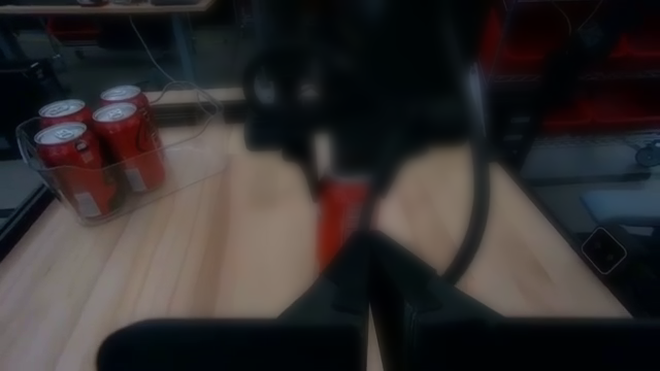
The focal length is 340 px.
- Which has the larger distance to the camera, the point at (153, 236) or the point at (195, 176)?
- Looking at the point at (153, 236) and the point at (195, 176), the one further back is the point at (195, 176).
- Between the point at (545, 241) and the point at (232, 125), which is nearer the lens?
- Of the point at (232, 125) and the point at (545, 241), the camera is closer to the point at (545, 241).
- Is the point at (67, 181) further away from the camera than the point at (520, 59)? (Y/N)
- N
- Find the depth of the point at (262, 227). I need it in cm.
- Relative to the camera, the point at (262, 227) sits at a depth of 46.2cm.
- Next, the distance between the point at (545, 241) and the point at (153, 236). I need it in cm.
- The distance from the point at (545, 241) to the point at (153, 236) is 52.5cm.
